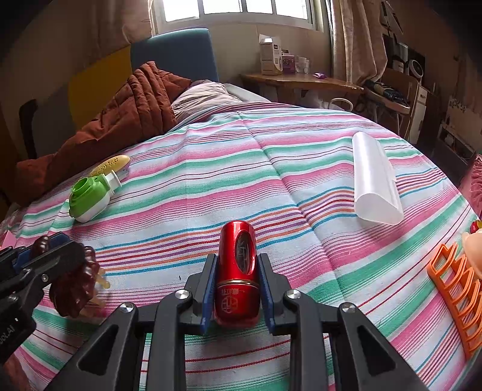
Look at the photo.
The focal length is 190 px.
Query: I want to know how far the white translucent tube at (375, 186) is from the red metal canister at (237, 270).
Result: Approx. 135 millimetres
Query: Can I get the width of the red metal canister at (237, 270)?
Result: Approx. 24 millimetres
Query: How far back from the lens is the white translucent tube at (375, 186)?
Result: Approx. 127 millimetres
